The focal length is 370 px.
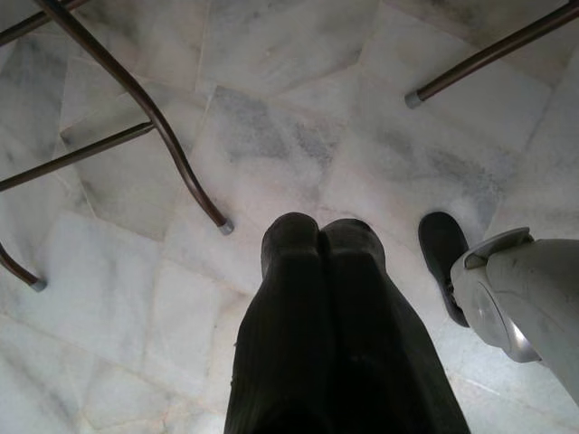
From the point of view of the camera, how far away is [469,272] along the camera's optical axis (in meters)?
0.34

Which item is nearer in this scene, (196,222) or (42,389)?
(196,222)

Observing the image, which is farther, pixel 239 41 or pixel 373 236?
pixel 239 41

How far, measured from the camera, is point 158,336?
2.480ft

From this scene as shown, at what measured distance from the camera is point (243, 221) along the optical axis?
2.315 ft

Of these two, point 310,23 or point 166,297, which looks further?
point 166,297

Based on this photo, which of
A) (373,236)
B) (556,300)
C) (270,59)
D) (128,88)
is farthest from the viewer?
(270,59)

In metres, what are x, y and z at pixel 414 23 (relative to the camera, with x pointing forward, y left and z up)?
(0.634, -0.207, 0.326)

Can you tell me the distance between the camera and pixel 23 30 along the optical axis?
64.1cm

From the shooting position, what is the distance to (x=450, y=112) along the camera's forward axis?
0.63 meters

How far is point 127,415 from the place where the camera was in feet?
2.57

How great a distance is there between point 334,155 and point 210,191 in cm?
24.5

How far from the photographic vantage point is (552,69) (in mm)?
597

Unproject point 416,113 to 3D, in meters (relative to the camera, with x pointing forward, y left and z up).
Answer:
(0.637, -0.210, 0.173)

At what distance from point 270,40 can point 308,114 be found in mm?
156

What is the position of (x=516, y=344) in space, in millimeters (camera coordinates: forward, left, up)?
(298, -178, -104)

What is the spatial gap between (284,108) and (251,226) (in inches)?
8.91

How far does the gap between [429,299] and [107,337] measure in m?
0.65

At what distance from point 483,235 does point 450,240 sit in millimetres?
72

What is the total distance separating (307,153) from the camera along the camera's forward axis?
0.68 metres

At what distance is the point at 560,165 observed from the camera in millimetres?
602

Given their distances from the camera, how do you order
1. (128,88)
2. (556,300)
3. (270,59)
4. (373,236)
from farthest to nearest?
(270,59)
(128,88)
(556,300)
(373,236)

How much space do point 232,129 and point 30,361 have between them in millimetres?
690
